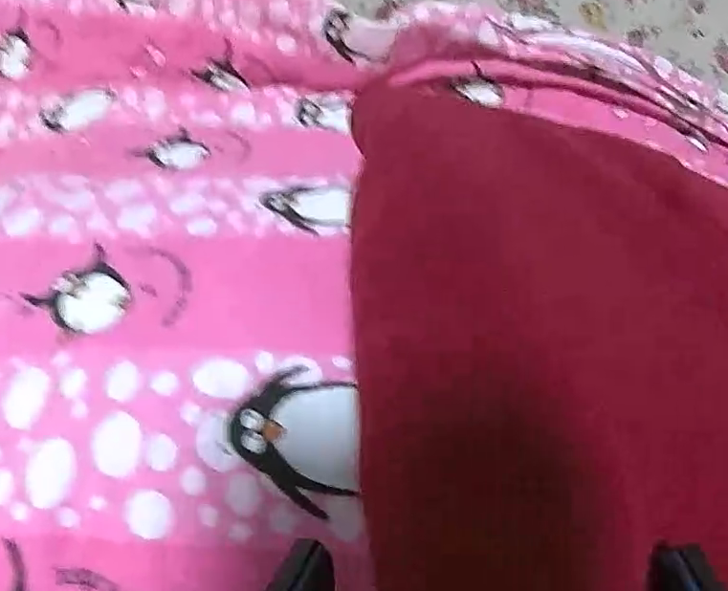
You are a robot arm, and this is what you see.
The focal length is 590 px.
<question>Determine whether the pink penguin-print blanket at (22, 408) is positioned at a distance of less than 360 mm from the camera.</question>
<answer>yes</answer>
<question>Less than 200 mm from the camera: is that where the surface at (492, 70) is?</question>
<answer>no</answer>
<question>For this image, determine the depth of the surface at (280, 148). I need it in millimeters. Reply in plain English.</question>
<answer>Close to 352 mm.</answer>
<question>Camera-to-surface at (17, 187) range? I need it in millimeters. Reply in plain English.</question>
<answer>It's about 290 mm away.</answer>
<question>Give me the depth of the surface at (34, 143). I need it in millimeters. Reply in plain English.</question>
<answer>Depth: 352 mm.</answer>
